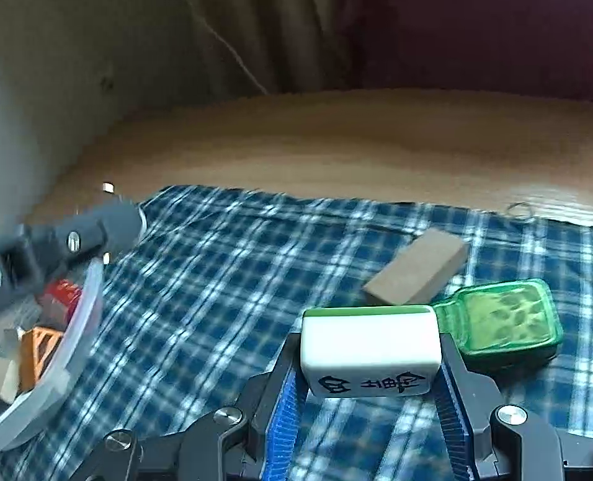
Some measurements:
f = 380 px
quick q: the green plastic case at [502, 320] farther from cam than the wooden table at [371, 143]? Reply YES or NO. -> NO
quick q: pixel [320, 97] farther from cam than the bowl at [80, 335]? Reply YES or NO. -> YES
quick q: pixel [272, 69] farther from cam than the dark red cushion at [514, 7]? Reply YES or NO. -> YES
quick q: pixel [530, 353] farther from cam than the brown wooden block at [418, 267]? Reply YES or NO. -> NO
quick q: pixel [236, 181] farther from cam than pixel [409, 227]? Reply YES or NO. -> YES
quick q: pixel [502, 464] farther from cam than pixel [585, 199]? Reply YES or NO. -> NO
